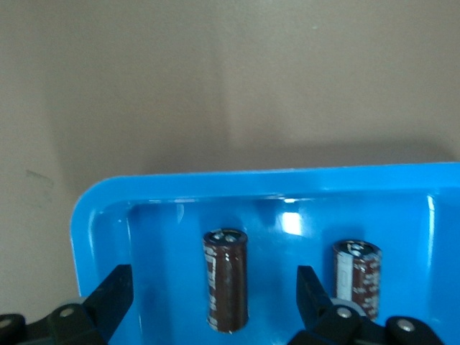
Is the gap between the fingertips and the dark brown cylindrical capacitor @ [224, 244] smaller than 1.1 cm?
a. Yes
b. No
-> b. No
